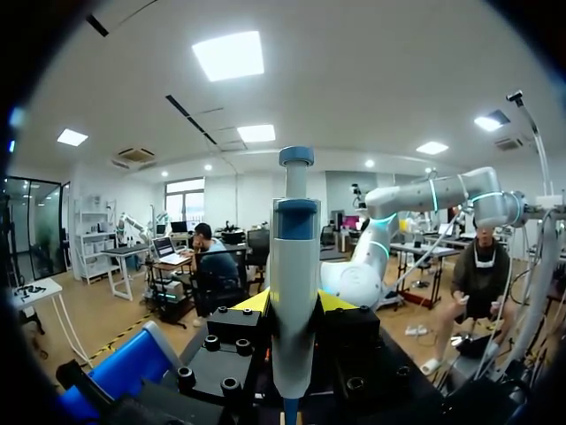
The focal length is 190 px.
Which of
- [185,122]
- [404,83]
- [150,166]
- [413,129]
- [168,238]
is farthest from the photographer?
[150,166]

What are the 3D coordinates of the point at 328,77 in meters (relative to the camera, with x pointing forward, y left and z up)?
(1.558, -0.389, 1.551)

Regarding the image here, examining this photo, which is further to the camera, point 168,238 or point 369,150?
point 369,150

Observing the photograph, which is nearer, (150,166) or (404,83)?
(404,83)

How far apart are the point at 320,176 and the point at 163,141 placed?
4.30m

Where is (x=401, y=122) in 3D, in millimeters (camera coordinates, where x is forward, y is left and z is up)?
(2354, -1754, 1597)

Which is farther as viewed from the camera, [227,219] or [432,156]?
[227,219]

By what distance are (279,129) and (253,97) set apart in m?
1.03

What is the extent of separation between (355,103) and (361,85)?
1.328 feet

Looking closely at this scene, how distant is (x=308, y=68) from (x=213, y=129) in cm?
186.8

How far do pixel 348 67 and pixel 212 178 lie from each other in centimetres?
501.1

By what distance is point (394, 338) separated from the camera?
135.2cm

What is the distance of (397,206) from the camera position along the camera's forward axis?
54.0 cm

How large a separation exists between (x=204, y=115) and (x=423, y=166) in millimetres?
5676

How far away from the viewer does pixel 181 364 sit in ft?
0.62

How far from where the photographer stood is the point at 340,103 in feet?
6.81

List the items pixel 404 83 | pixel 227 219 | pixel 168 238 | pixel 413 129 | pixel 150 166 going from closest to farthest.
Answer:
pixel 404 83 < pixel 168 238 < pixel 413 129 < pixel 150 166 < pixel 227 219

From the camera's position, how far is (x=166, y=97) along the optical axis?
1.45m

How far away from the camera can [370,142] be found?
3.39 m

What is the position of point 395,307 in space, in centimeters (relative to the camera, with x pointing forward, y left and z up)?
(194.1, -130.9, -109.1)

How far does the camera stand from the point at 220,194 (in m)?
5.33

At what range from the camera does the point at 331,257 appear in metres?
1.89

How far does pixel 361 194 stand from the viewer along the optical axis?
2.31 m
